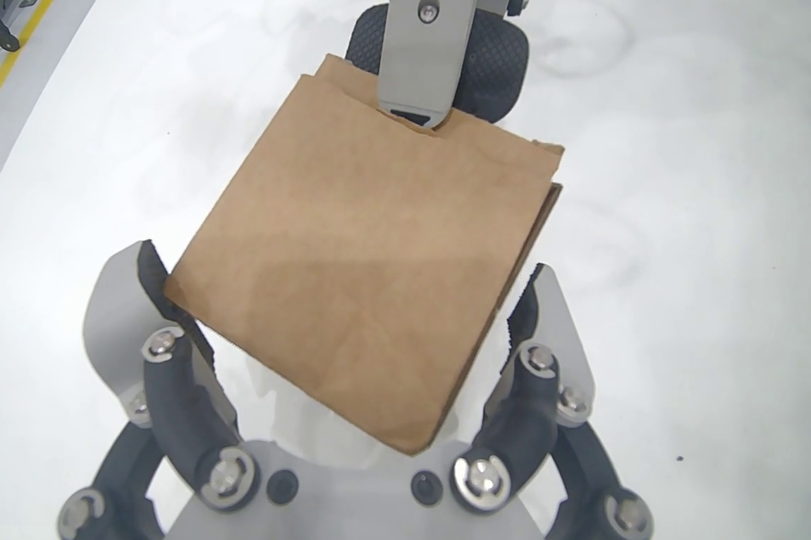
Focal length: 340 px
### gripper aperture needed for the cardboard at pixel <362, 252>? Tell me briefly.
Looks like 78 mm.

